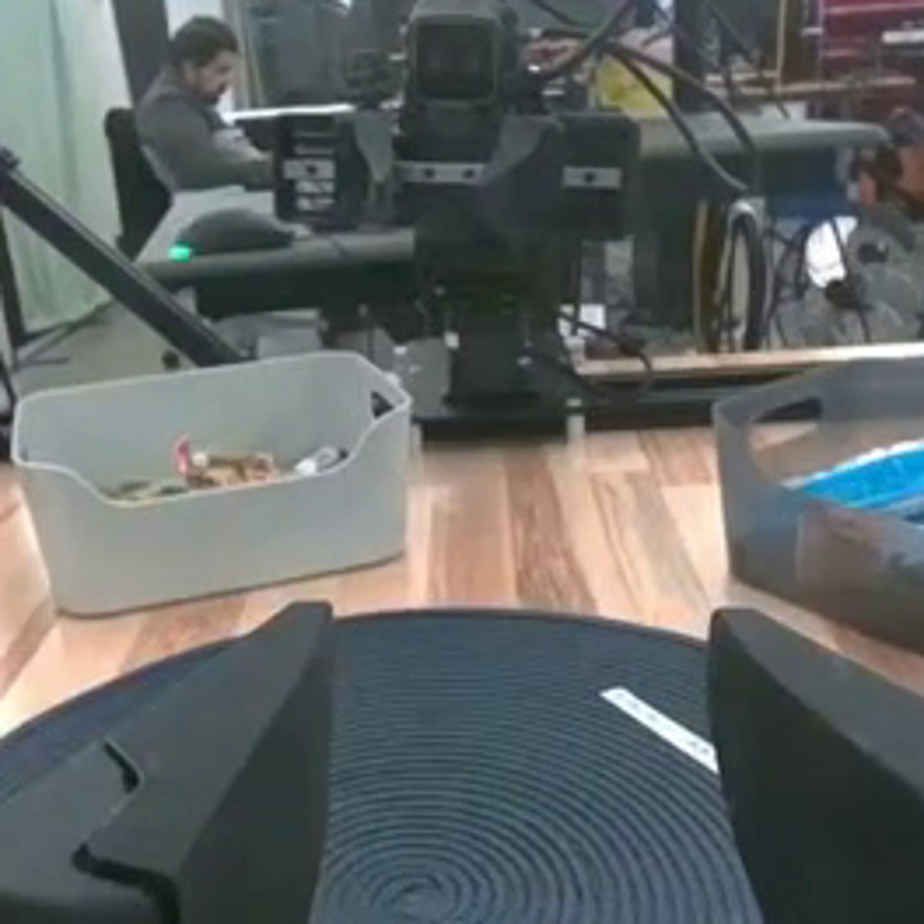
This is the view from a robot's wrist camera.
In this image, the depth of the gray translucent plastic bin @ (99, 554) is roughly 53.5 centimeters.
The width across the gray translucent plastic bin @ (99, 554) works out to 18.1 centimeters.
